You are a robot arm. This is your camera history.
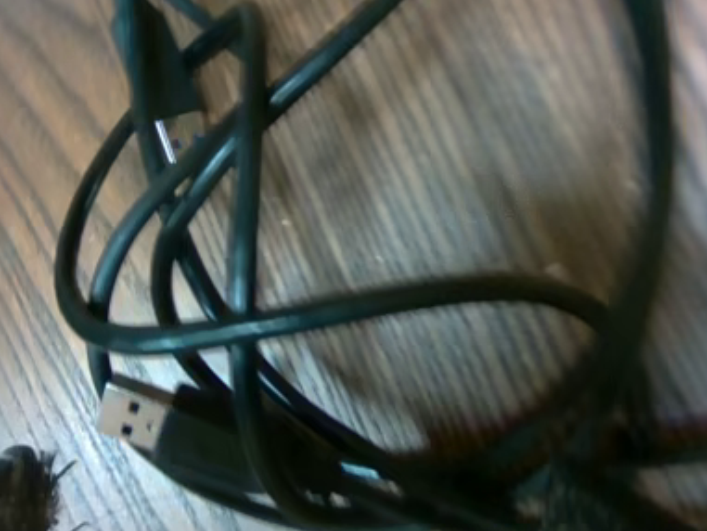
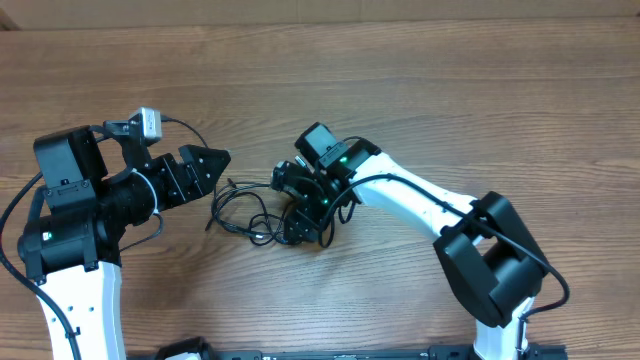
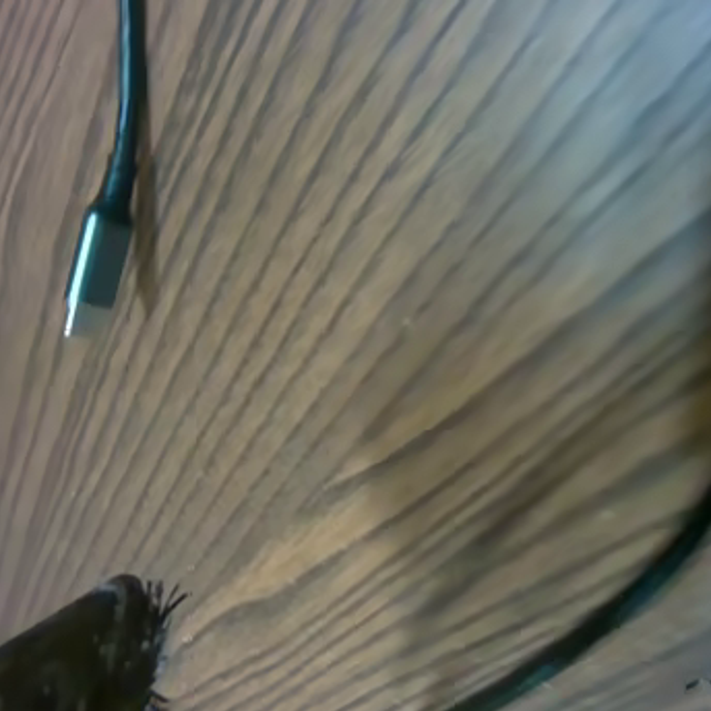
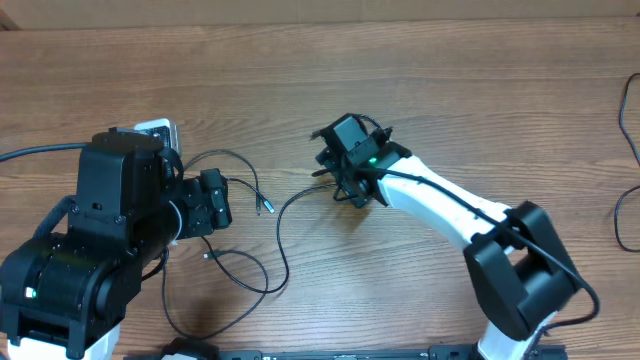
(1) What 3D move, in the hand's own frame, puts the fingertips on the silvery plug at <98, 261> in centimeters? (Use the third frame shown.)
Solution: left by 8.7 cm, up by 2.7 cm and forward by 8.9 cm
